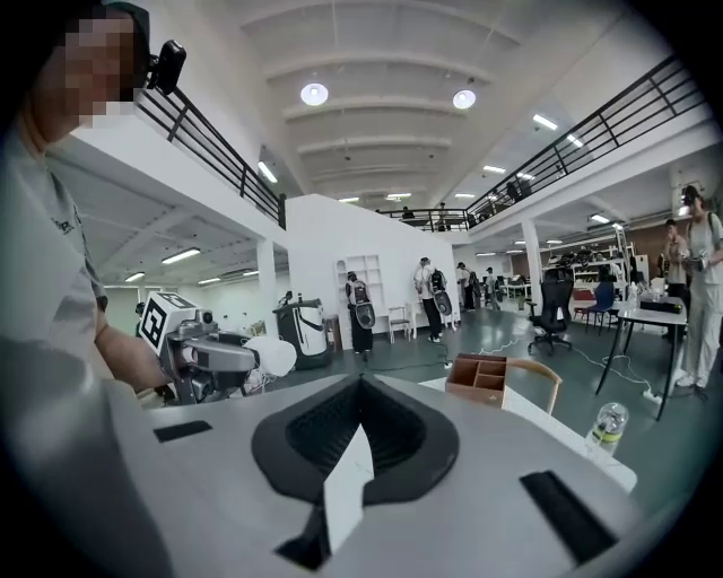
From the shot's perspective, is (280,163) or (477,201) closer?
(280,163)

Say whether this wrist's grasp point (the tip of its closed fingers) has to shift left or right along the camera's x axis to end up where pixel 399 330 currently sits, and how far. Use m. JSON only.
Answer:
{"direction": "right", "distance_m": 0.835}

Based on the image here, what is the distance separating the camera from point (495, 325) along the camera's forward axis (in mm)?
3307

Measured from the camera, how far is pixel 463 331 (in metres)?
3.357

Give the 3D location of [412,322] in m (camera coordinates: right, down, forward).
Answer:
(0.984, 0.628, 3.347)

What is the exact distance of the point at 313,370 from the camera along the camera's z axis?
2.369m

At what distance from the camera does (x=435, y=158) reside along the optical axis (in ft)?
17.764

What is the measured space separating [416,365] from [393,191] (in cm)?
775.2

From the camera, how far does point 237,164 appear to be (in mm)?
2121

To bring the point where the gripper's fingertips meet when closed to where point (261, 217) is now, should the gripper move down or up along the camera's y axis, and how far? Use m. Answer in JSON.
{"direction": "up", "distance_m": 1.363}

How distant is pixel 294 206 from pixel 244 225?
1.863m

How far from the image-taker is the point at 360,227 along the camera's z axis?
3.672m

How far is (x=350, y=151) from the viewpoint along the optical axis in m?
4.954

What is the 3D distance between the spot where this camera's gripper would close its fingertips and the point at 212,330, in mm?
247

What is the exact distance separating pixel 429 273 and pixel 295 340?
2771 mm

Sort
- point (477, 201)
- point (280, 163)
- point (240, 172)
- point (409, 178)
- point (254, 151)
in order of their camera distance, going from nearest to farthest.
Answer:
point (240, 172) < point (254, 151) < point (280, 163) < point (477, 201) < point (409, 178)

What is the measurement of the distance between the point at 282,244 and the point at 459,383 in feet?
12.667

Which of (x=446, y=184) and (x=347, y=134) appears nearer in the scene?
(x=347, y=134)

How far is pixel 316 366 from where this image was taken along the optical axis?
2.437 m

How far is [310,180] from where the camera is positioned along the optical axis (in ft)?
19.855

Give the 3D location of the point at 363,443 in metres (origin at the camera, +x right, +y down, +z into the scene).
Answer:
(-0.003, 0.424, 0.384)

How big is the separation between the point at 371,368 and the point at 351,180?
23.398 ft

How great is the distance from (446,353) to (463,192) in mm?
8052

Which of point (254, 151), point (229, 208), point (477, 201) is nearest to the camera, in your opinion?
point (229, 208)

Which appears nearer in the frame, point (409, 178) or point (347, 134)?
point (347, 134)

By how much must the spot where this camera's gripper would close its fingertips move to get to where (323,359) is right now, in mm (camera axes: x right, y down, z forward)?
(-610, 990, 2359)

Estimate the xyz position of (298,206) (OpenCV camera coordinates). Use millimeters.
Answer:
(-1555, -2034, 3673)
